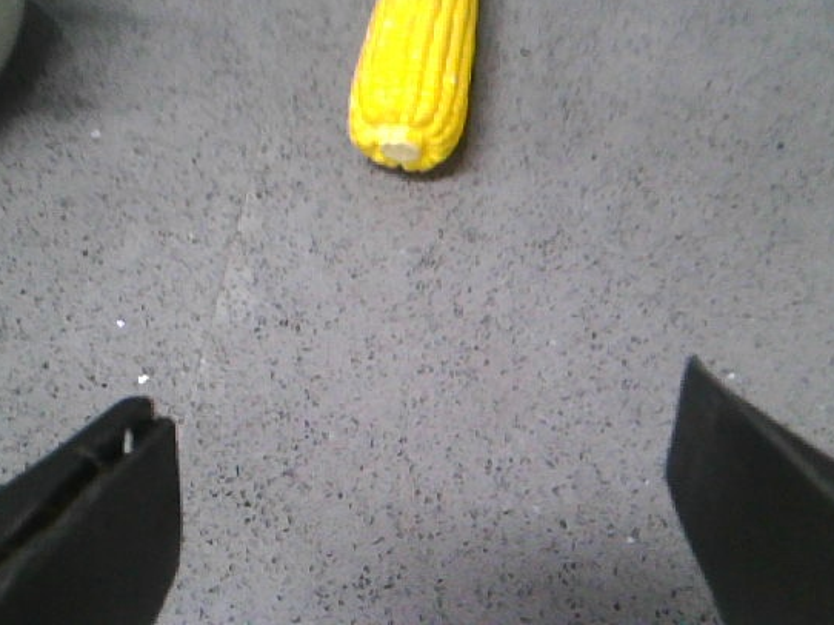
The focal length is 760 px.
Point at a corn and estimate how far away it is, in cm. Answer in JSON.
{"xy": [411, 82], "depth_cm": 31.4}
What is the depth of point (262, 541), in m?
0.256
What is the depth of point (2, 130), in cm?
36.5
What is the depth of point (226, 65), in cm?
38.5
